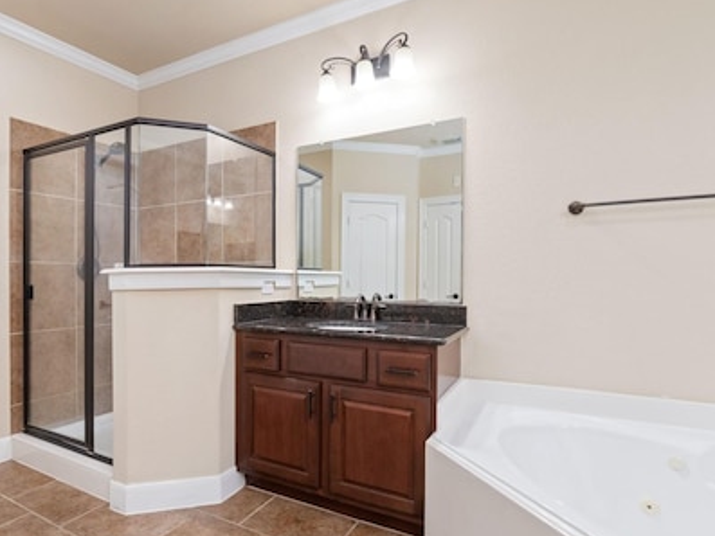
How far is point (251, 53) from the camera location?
113 inches

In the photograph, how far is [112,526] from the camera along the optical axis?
1.79 m

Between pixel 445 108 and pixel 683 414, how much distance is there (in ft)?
5.60

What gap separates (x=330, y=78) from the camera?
2.56m

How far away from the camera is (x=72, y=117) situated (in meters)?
2.79

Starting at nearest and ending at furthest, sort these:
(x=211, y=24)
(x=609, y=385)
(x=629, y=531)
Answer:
(x=629, y=531), (x=609, y=385), (x=211, y=24)

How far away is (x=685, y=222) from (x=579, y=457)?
105 centimetres

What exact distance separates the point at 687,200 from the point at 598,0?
0.95 m

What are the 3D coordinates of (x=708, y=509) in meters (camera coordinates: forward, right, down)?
(1.63, 1.12, 0.80)

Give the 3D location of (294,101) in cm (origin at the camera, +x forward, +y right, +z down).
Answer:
(274, -43, -104)

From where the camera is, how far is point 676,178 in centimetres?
204

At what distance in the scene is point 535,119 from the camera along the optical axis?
225 cm

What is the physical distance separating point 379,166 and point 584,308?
1.25 metres

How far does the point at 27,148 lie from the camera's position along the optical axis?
8.14ft

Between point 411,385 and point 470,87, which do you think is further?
point 470,87

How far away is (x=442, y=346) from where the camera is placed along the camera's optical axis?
1900 mm

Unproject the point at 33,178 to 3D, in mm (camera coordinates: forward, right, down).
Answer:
(2470, -2061, -566)

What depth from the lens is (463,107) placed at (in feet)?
7.81

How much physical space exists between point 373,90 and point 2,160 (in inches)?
89.5

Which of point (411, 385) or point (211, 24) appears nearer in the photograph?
point (411, 385)

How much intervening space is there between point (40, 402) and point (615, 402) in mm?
3092

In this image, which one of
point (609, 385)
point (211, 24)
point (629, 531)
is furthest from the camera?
point (211, 24)

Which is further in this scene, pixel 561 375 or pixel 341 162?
pixel 341 162
